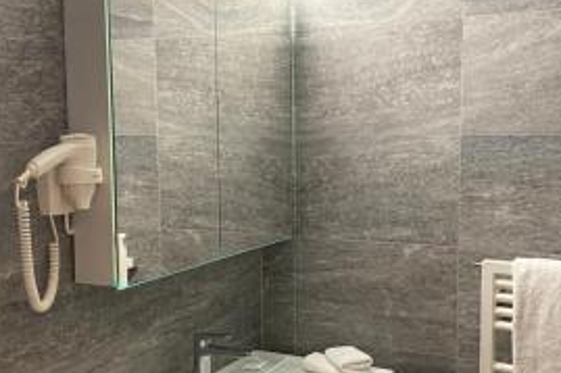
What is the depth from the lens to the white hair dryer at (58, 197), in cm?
145.8
